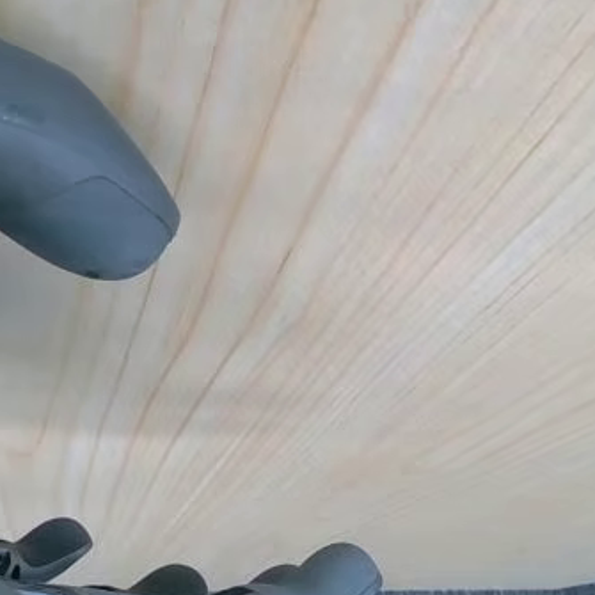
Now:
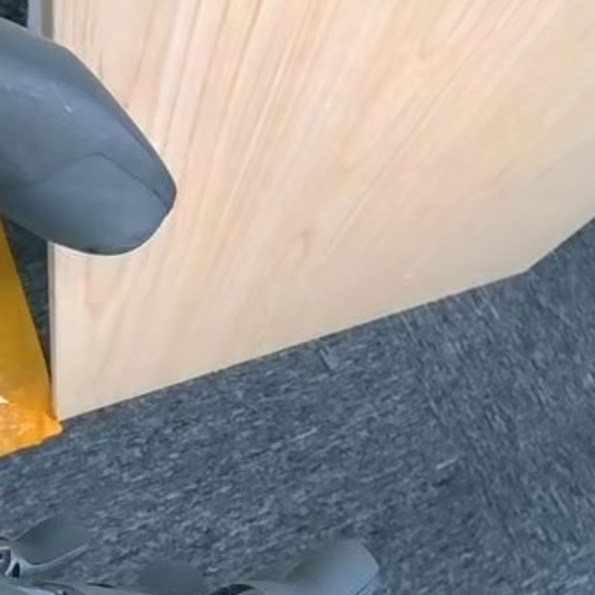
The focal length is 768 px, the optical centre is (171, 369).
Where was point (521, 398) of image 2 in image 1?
out of view
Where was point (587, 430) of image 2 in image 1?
out of view
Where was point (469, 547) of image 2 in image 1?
out of view
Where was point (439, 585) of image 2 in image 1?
out of view
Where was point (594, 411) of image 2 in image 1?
out of view
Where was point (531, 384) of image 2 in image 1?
out of view
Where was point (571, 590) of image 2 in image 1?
out of view
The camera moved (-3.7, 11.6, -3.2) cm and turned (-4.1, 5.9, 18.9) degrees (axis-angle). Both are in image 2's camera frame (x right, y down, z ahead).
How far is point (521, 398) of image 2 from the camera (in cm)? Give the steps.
In image 1: out of view, so can't triangulate
Depth ≈ 62.0 cm
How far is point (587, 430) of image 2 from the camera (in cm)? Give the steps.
In image 1: out of view, so can't triangulate
Depth ≈ 61.8 cm
